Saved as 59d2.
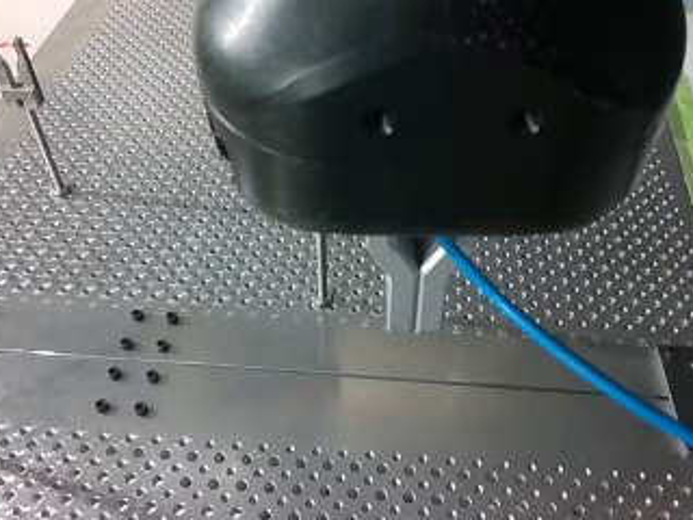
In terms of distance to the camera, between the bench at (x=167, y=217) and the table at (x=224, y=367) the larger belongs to the bench.
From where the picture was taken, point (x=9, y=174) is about 70.6 centimetres away.
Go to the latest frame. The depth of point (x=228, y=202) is 68.1 centimetres.
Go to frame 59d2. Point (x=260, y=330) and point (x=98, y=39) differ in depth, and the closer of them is point (x=260, y=330).
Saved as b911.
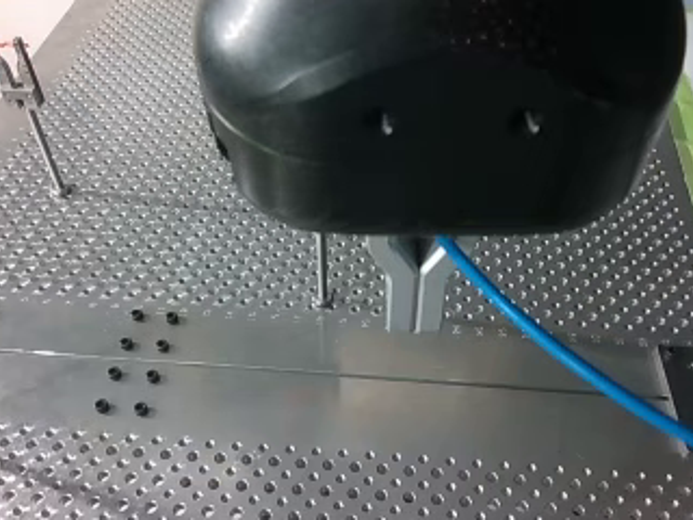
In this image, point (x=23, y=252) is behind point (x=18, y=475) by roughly 15.2 centimetres.
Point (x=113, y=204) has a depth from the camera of 67.6 centimetres.
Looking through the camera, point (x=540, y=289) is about 60.4 centimetres away.
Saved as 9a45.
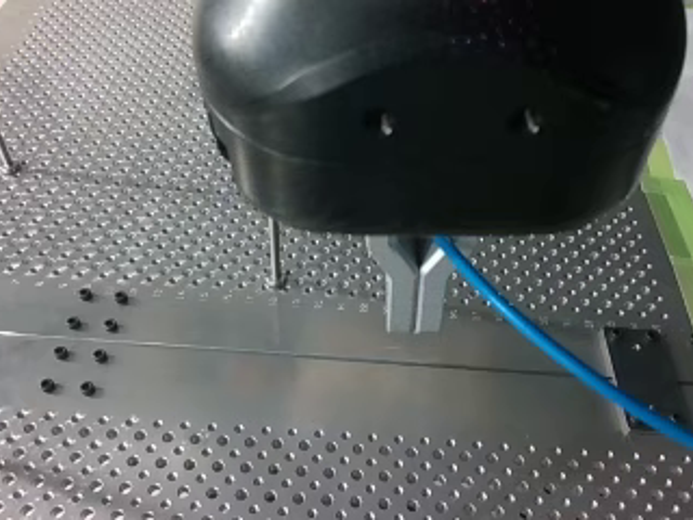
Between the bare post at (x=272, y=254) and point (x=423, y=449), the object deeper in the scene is the bare post at (x=272, y=254).
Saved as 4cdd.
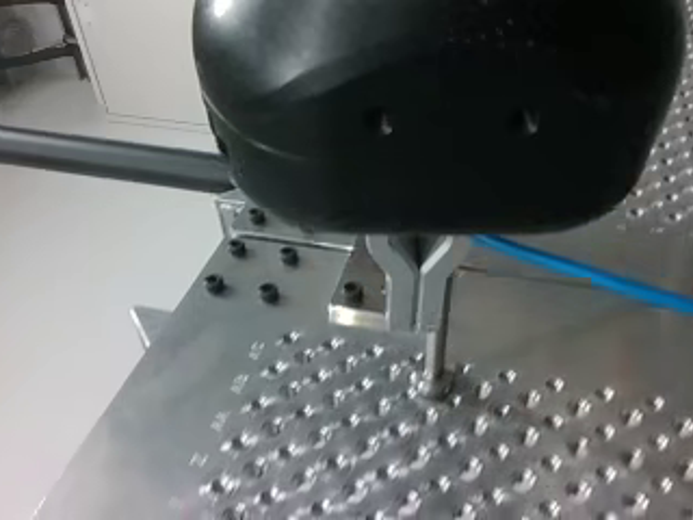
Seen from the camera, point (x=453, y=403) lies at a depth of 27.5 centimetres.
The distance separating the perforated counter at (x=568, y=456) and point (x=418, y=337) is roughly 8.4 centimetres.
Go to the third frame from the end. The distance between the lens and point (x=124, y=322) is 57.2 centimetres.
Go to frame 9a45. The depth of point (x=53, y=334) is 54.1 centimetres.
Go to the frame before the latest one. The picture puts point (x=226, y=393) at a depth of 51.2 centimetres.
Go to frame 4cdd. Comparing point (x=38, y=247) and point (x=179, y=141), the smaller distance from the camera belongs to point (x=38, y=247).
